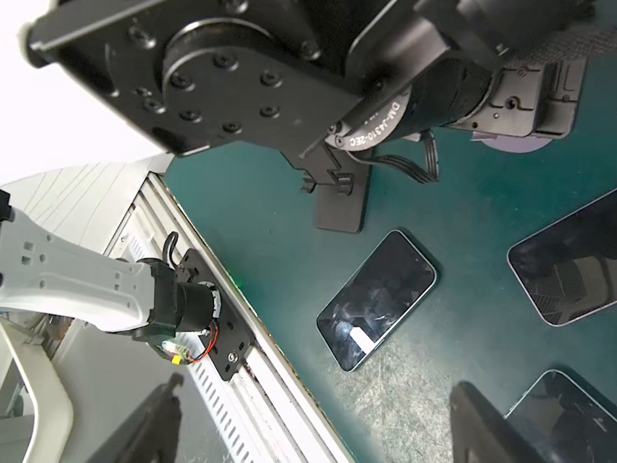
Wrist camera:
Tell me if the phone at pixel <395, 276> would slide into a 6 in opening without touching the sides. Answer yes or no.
Yes
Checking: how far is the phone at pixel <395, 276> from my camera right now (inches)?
15.9
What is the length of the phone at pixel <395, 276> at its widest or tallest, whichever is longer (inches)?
5.7
